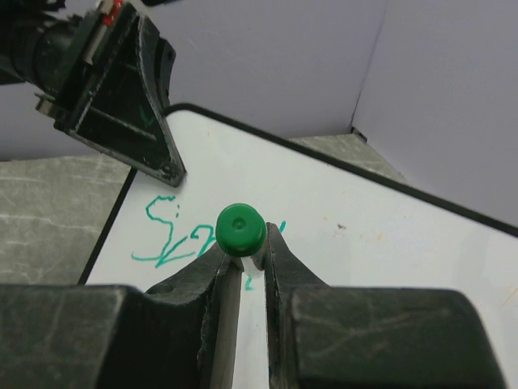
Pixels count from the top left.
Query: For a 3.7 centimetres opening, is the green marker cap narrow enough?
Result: Yes.
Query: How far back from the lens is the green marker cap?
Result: 9.6 centimetres from the camera.
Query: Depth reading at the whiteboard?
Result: 19.8 centimetres from the camera.
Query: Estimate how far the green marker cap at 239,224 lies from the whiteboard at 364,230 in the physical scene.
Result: approx 12.5 centimetres
